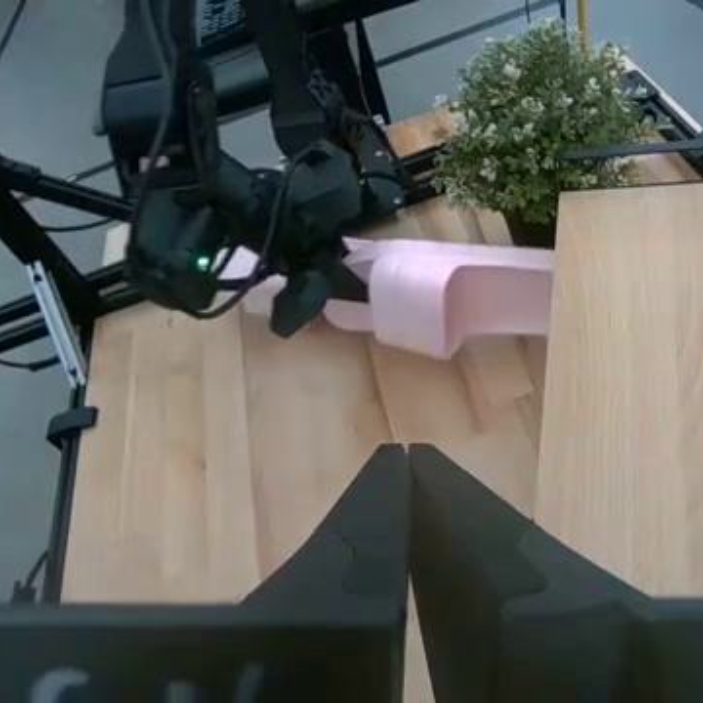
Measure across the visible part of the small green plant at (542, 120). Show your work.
Actual span ≈ 16.1 cm
Edge pixels: (438, 165), (619, 87)
Span in the image = √((619 - 438)² + (165 - 87)²) = 197 px
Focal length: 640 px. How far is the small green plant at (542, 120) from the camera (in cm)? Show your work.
Distance from the camera = focal length × actual span / span in the image = 640 × 16.1 / 197 = 52.3 cm
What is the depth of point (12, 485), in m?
1.901
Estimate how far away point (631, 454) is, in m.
0.358
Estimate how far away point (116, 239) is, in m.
0.912
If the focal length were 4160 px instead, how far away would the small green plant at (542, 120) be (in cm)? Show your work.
Distance from the camera = focal length × actual span / span in the image = 4160 × 16.1 / 197 = 340.0 cm
